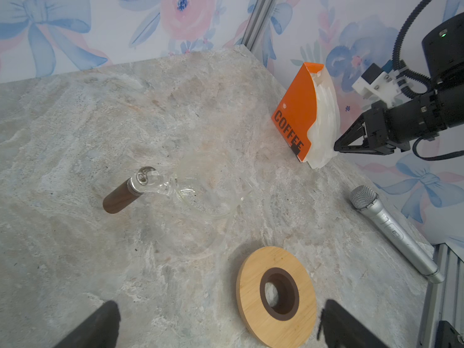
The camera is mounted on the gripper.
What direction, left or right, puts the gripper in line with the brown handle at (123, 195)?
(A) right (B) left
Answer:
B
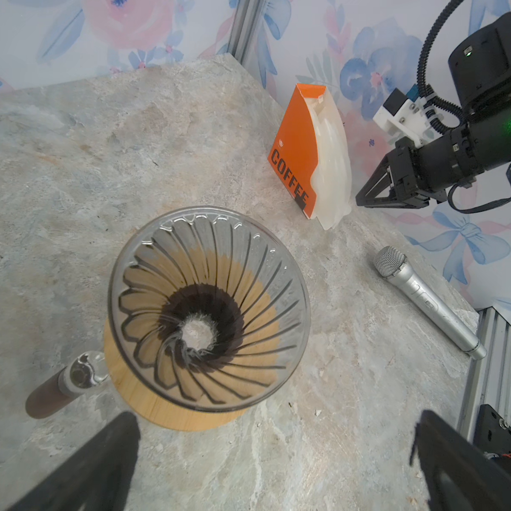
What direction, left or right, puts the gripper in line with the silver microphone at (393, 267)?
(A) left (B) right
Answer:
B
